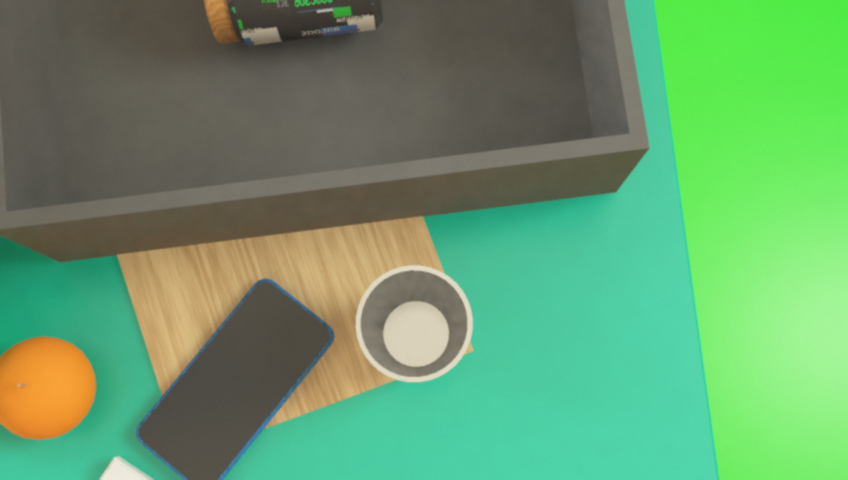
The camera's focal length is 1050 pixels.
Operator: Camera distance of the cup at (414, 323)? Measure in inches. Leave out the unit.
Robot: 28.8
Operator: The phone at (235, 384) is how far from the camera? Measure in inches. Leave out the unit.
Robot: 28.4
Operator: Quick one: depth of the spot at (118, 151)? Measure in inches. Leave out the unit.
Robot: 29.9
Operator: Say the depth of the spot at (224, 461). Measure in inches. Leave out the unit.
Robot: 28.1
Operator: At what distance from the camera does the spot at (588, 354) appear? Measure in inches. Leave out the unit.
Robot: 28.9
Operator: In three-dimensional space, how far apart are the cup at (414, 323) and the spot at (307, 350)? Measure in inches. Leave out the unit.
Robot: 3.0
Operator: Distance between the spot at (49, 313) and the spot at (118, 151) please
Measure in inches. Leave out the unit.
Robot: 4.9
